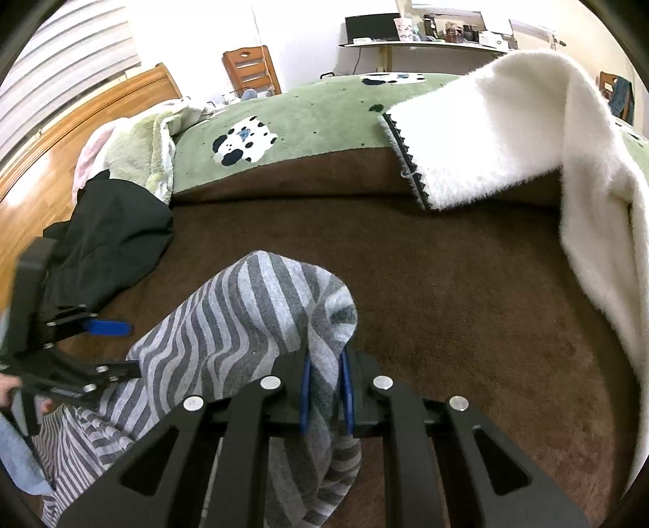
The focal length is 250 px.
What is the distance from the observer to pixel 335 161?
0.879 feet

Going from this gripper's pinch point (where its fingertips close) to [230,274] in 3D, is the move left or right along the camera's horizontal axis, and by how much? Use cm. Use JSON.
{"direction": "left", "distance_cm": 6.0}

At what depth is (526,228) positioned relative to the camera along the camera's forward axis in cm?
20.5

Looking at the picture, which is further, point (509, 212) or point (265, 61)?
point (265, 61)

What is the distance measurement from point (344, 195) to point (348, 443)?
0.893ft

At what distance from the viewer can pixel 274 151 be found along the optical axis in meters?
0.30

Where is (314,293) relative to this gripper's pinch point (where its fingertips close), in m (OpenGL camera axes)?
(-0.006, 0.024, -0.013)

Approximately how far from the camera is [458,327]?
16.5cm

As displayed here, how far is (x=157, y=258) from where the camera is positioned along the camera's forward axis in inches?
12.38

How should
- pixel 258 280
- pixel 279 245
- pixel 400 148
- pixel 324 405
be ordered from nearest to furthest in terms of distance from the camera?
pixel 324 405, pixel 258 280, pixel 400 148, pixel 279 245

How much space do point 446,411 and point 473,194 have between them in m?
0.22

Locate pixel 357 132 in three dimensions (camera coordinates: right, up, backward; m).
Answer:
(0.039, 0.158, -0.252)

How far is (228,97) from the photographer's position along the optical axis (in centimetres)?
111.6

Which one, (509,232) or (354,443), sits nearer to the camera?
(354,443)

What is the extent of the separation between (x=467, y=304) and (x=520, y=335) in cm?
5.3

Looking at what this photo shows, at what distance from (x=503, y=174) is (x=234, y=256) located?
30.7 cm

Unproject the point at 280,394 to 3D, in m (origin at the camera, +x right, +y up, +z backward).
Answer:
(-0.014, -0.040, -0.073)

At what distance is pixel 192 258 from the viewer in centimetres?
30.0

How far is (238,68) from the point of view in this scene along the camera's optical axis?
114.2 centimetres

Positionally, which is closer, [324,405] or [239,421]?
[239,421]

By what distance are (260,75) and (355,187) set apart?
66.89 inches

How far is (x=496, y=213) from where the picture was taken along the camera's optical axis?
0.23 m

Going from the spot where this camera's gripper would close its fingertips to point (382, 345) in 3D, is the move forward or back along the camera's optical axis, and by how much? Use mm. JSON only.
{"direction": "forward", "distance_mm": 44}

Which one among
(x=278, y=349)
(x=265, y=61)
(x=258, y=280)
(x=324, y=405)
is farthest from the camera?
(x=265, y=61)

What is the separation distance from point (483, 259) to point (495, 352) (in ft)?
0.30

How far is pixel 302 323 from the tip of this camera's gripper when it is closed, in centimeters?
1.6

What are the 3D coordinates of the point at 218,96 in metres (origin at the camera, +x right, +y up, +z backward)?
(-0.636, 1.063, -1.145)
